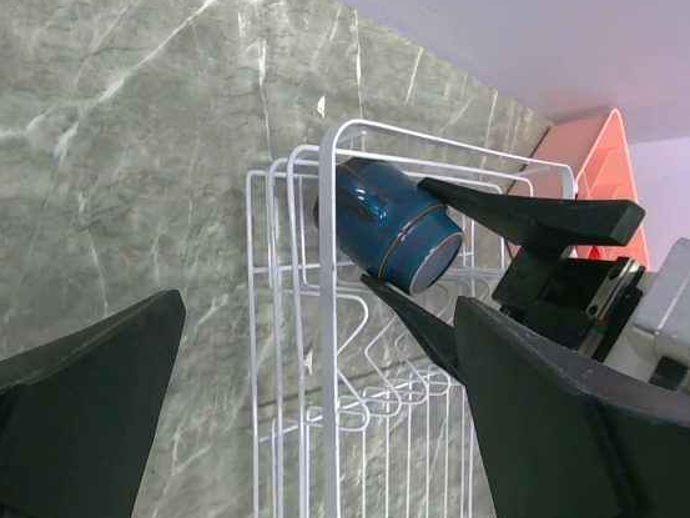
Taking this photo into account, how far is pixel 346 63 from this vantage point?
39.6 cm

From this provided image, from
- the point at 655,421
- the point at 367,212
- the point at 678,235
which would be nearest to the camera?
the point at 655,421

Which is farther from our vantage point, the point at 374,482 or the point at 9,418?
the point at 374,482

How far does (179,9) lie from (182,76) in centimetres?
4.1

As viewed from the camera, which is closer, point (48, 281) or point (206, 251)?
point (48, 281)

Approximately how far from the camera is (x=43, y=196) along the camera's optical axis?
0.25 meters

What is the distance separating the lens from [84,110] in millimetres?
258

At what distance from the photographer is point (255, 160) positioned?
1.106 ft

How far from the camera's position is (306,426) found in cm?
38.0

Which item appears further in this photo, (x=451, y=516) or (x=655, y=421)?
(x=451, y=516)

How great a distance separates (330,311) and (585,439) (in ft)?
0.56

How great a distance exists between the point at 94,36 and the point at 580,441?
29.3cm

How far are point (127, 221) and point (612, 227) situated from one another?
0.827 ft

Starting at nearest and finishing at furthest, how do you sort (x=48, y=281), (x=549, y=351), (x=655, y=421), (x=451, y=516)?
1. (x=655, y=421)
2. (x=549, y=351)
3. (x=48, y=281)
4. (x=451, y=516)

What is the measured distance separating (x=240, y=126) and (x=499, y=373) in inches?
10.52

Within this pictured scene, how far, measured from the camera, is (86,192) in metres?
0.26

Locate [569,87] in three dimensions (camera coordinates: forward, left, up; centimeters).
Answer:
(57.1, -26.4, 20.1)

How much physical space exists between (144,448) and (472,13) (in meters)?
0.42

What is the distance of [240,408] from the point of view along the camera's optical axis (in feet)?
1.10

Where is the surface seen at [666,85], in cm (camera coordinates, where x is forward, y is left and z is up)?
(55.7, -37.0, 19.9)

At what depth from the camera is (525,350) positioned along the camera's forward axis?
0.327ft

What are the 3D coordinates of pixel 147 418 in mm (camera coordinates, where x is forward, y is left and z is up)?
(124, 50, -41)

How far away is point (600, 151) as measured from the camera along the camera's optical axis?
66.1 cm
